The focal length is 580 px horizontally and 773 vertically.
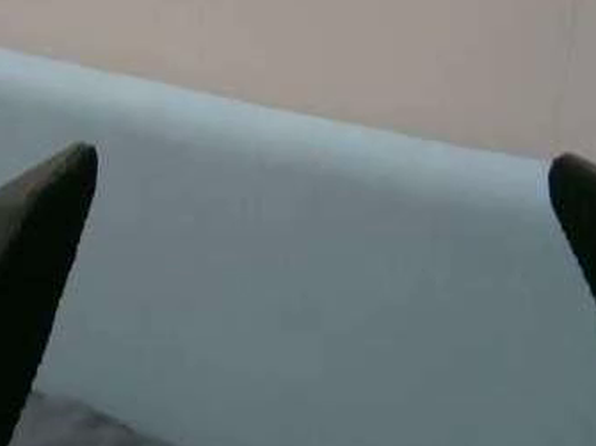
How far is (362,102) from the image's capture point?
487 millimetres

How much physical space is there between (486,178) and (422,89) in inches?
4.96

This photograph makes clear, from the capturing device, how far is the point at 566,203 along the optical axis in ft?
0.395

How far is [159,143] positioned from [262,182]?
0.082 m

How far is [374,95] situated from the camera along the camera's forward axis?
0.483 metres

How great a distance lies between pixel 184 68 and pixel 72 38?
0.418 ft

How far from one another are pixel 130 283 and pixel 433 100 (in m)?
0.269

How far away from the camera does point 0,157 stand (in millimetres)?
455

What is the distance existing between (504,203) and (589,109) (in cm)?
13.8

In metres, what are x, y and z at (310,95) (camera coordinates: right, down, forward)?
(0.010, -0.084, 0.499)

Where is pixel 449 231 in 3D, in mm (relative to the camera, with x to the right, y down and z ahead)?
(96, 4, 374)

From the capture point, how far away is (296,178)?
0.392 meters

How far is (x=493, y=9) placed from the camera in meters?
0.451

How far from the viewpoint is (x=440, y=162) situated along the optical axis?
14.74 inches

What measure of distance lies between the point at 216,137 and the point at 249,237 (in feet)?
0.199

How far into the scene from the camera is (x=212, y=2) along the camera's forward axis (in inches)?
20.29

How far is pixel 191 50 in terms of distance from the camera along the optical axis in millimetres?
525

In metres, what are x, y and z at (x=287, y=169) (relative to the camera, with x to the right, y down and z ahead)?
(-0.008, -0.027, 0.390)
